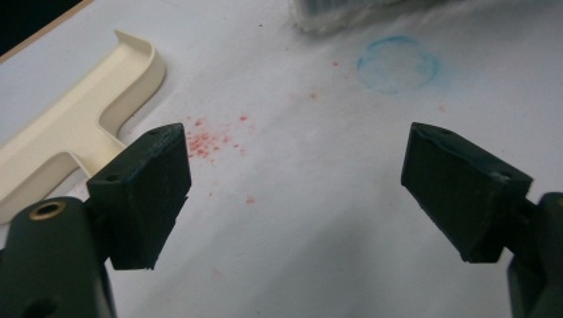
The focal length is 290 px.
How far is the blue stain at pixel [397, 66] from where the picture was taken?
7 inches

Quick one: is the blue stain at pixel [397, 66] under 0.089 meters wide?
yes

